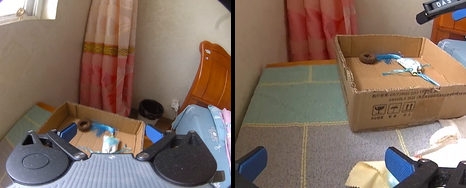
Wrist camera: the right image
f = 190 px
I want to know how far the yellow cloth @ (367, 181) is from the camera. In centimetres, please. A rough figure will do. Leave out the unit.
Answer: 20
What's the additional depth of the spot at pixel (437, 25) compared with the spot at pixel (347, 12)? In centimetres, please. A rough figure will do. Leave out the unit.
Answer: 28
Compare the mat @ (300, 108) with the spot at pixel (434, 13): which one is closer to the camera?
Answer: spot at pixel (434, 13)
I want to know how far the box @ (413, 103) is from the camera. In centimetres, please. A rough figure will do. Leave out the unit.
Answer: 28
Tell me which of the spot at pixel (313, 145) and the spot at pixel (368, 13) is more distant from the lens.
Answer: spot at pixel (368, 13)
